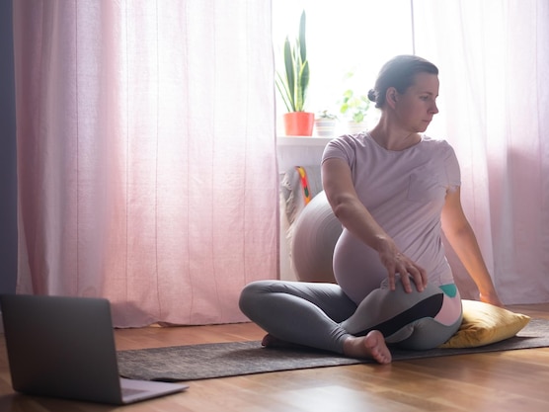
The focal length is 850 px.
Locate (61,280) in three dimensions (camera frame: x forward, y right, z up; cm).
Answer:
(298, -75, -26)

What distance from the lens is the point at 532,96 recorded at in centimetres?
402

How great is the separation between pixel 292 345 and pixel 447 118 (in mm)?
1874

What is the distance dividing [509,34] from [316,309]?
91.1 inches

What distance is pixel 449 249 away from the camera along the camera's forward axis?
146 inches

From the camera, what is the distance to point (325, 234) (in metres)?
3.08

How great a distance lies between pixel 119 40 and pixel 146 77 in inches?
6.5

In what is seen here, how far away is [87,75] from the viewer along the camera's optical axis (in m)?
3.04

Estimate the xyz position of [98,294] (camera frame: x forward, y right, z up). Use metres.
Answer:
(3.02, -0.63, -0.32)

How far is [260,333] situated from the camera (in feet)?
9.22

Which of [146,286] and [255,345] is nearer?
[255,345]

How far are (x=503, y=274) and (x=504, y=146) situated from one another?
0.59 m

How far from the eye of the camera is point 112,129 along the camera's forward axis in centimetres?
308

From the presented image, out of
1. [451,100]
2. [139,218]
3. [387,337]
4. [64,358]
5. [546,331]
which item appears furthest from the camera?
[451,100]

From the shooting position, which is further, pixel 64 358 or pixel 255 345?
pixel 255 345

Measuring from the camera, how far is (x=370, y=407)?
150 cm

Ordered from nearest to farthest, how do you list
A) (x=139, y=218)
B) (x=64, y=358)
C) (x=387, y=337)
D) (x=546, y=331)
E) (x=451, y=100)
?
1. (x=64, y=358)
2. (x=387, y=337)
3. (x=546, y=331)
4. (x=139, y=218)
5. (x=451, y=100)

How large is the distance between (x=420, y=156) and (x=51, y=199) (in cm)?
133

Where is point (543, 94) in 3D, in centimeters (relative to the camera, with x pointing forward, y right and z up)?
(404, 129, 53)

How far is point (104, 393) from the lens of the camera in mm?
1532

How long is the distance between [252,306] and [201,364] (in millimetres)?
303

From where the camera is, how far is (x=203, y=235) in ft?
10.5

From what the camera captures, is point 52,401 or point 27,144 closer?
point 52,401
